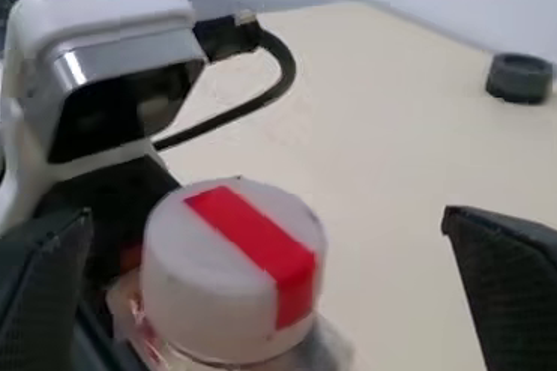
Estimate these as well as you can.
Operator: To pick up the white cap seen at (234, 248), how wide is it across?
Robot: About 0.037 metres.
